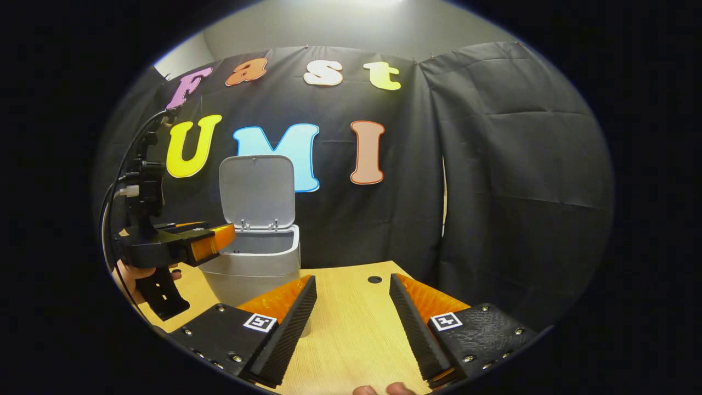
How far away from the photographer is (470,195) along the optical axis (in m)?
0.587

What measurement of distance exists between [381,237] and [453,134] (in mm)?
627

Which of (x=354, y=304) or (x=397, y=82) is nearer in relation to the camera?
(x=354, y=304)

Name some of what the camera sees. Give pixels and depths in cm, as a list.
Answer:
- wooden table [356, 328]: 32.4 cm

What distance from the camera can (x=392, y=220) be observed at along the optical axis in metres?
0.787

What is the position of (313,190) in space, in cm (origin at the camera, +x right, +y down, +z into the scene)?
(-14.7, -5.2, 62.9)

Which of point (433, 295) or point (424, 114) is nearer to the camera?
point (433, 295)

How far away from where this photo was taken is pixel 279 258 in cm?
21.8

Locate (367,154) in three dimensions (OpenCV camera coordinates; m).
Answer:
(0.056, -0.225, 0.686)

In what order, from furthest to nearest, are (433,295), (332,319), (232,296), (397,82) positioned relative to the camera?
(397,82) > (332,319) > (232,296) > (433,295)

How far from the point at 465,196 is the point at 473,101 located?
47.3 centimetres

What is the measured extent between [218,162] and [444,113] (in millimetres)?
997

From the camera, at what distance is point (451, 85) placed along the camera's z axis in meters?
0.551

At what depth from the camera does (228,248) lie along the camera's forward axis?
1.137ft

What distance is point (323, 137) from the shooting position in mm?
620

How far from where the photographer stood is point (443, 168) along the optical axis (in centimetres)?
69.7

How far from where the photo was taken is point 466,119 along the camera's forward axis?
543 mm

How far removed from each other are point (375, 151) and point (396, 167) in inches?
4.93
